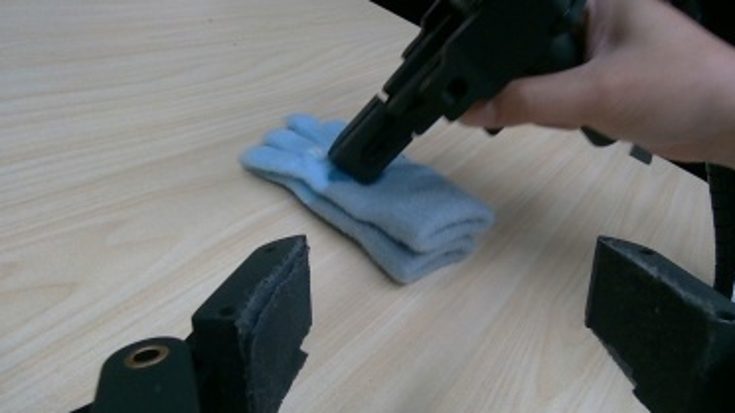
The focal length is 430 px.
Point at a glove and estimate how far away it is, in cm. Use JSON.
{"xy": [419, 210], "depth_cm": 20.3}
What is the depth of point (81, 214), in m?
0.18
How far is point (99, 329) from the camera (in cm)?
15.2
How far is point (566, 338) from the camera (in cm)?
21.3
